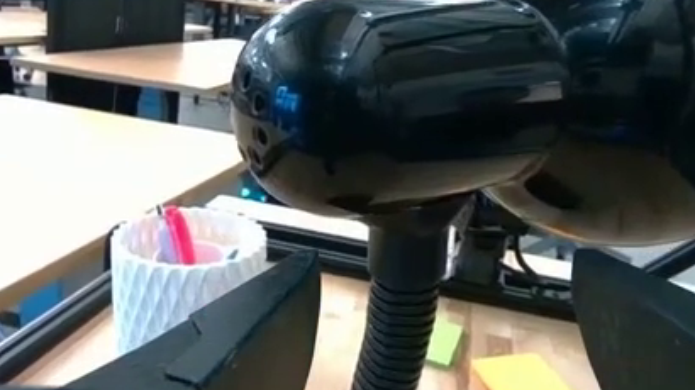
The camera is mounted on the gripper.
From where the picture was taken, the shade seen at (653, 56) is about 116 mm away.
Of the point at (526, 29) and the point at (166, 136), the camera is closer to the point at (526, 29).
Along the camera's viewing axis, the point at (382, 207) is 111 mm out.
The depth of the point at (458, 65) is 103 mm.
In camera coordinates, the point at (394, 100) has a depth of 99 mm.
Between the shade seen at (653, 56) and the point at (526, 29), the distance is 32 mm.
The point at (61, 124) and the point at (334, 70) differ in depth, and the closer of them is the point at (334, 70).
